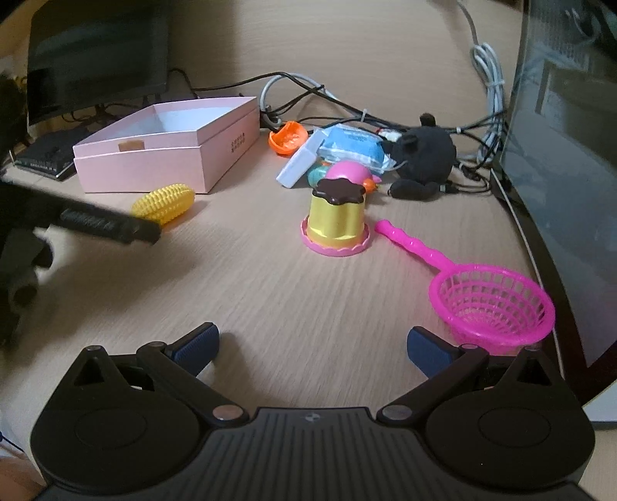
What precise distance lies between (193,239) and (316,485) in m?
0.214

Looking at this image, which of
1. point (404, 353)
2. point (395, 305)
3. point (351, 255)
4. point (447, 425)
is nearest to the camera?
point (447, 425)

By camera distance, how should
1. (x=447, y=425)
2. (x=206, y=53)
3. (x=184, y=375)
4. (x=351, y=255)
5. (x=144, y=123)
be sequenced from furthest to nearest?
(x=206, y=53) > (x=144, y=123) > (x=351, y=255) > (x=184, y=375) > (x=447, y=425)

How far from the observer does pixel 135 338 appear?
0.147m

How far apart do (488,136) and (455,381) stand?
43.6 cm

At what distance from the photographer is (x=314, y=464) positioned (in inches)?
1.64

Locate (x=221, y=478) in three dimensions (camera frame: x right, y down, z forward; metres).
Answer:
(-0.015, 0.036, 0.036)

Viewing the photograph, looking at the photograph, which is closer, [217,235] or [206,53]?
[217,235]

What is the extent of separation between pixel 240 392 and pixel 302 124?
0.466 meters

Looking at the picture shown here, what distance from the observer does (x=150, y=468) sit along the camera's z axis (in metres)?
0.035

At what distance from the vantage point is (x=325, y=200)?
19.4 centimetres

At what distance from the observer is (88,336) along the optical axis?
0.142 meters

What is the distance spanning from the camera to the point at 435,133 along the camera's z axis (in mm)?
271

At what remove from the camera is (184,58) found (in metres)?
0.458

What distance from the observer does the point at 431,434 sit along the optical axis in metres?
0.047

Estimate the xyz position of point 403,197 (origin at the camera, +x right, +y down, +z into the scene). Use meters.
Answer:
(0.094, -0.067, 0.284)

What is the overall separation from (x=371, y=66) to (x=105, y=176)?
418mm

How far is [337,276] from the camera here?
196 mm

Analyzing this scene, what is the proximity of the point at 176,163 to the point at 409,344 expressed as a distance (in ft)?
0.849

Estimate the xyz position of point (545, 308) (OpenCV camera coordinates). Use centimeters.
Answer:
(13.9, 2.8, 13.0)

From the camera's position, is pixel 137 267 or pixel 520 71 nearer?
pixel 137 267

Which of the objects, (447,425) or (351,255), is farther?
(351,255)

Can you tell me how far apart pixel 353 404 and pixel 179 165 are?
10.14 inches
